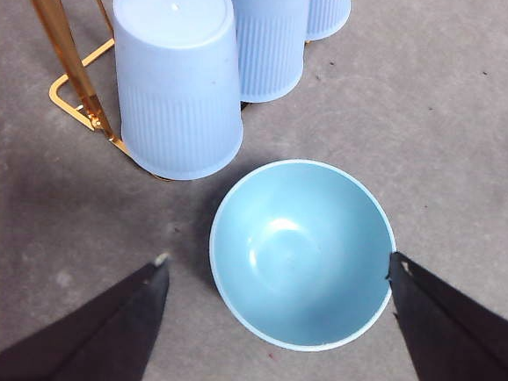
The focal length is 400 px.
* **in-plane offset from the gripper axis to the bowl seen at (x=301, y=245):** right by 0.6 inches / down by 3.5 inches
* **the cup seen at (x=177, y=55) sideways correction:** left by 1.9 inches
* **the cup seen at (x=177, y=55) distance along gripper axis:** 3.6 inches
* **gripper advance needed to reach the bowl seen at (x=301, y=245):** 6.4 inches
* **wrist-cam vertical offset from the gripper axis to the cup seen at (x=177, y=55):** up by 2.2 inches
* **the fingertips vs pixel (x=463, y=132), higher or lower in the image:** lower
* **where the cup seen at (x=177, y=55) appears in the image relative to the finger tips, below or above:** above
